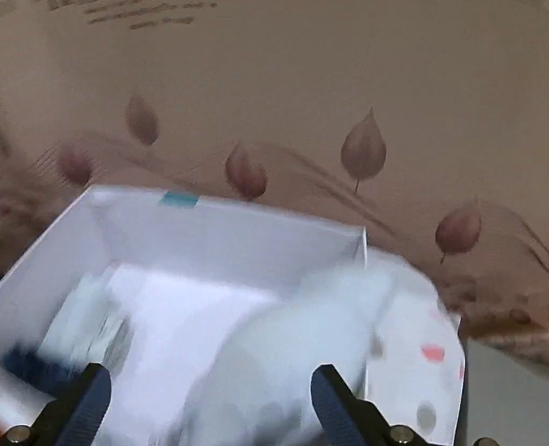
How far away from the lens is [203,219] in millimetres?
326

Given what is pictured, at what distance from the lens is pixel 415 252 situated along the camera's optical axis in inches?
17.18

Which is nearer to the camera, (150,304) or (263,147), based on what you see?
(150,304)

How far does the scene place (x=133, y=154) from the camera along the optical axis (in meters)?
0.469

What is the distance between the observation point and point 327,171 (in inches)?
16.12

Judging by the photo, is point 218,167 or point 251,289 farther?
point 218,167

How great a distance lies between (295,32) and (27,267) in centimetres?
34.5

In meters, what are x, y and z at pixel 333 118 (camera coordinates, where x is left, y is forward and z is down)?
(-0.069, 0.357, -0.119)

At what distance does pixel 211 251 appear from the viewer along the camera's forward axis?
0.348 meters

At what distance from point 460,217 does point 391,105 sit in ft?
0.522

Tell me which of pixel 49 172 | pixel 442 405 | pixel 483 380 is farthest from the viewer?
pixel 49 172

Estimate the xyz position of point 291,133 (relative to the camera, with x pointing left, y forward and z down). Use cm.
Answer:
(-2.3, 38.7, -10.8)

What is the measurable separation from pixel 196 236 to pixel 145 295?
9.6 centimetres

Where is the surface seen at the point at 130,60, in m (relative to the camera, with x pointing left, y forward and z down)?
(0.171, 0.358, -0.218)

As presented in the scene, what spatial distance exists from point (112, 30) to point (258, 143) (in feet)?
0.790

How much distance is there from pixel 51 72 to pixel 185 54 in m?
0.222

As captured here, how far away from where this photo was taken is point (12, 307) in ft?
0.689

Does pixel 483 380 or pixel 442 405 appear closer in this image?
pixel 442 405

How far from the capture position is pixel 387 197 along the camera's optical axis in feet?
1.315

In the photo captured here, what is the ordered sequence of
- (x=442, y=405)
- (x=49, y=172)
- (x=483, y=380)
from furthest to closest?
(x=49, y=172) → (x=483, y=380) → (x=442, y=405)

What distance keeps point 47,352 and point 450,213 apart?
18.33 inches

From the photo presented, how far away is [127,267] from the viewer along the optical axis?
383mm

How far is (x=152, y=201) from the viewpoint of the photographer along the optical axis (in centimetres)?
32.3
